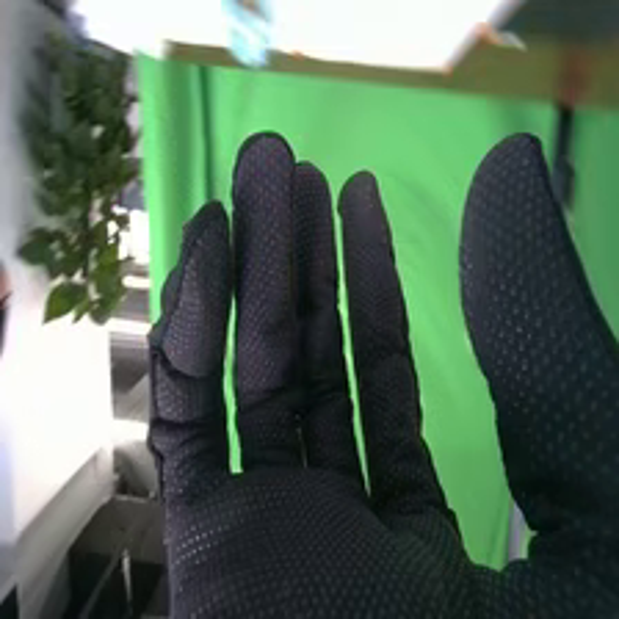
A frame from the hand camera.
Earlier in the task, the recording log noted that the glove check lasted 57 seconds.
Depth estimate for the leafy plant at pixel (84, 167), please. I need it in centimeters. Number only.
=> 237
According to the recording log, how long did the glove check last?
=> 57 seconds
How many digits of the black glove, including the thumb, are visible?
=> Five digits of the glove are visible.
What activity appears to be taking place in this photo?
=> A gloved hand is being held up to the camera before a green backdrop, and no specific task is evident.
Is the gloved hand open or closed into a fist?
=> Open
